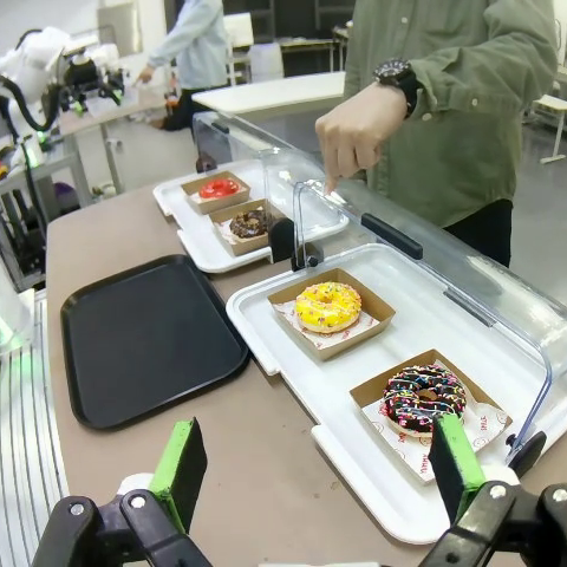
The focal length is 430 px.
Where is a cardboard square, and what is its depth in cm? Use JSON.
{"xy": [373, 306], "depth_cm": 61.1}
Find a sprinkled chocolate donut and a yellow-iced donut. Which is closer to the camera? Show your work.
Sprinkled chocolate donut: pixel (410, 412), depth: about 43.5 cm
Yellow-iced donut: pixel (328, 306), depth: about 59.7 cm
Compare the depths: 43.5 < 59.7
Closer: sprinkled chocolate donut
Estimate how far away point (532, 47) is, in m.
0.47
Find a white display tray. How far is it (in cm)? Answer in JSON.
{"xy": [382, 469], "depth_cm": 42.0}
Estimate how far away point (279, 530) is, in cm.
38.6
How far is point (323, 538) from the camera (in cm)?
37.2
